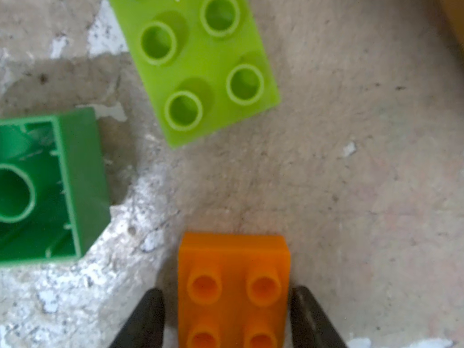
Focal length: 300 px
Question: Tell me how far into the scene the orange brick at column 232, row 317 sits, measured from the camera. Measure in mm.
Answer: around 85 millimeters

